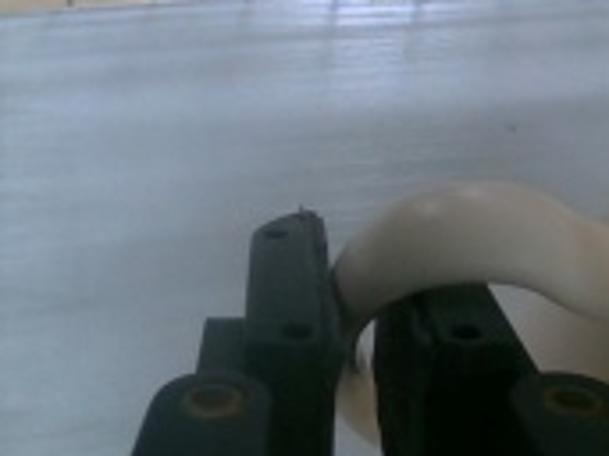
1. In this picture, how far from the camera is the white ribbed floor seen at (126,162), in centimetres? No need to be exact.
Somewhere near 19 centimetres.
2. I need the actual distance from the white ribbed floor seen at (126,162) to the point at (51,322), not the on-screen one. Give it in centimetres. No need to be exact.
Straight line: 5 centimetres.
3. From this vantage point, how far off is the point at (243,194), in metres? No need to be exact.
Maybe 0.19 metres.
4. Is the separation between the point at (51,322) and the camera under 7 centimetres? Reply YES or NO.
NO
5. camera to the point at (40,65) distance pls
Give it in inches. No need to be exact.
I'd say 8 inches.
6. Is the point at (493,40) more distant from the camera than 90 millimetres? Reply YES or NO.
YES
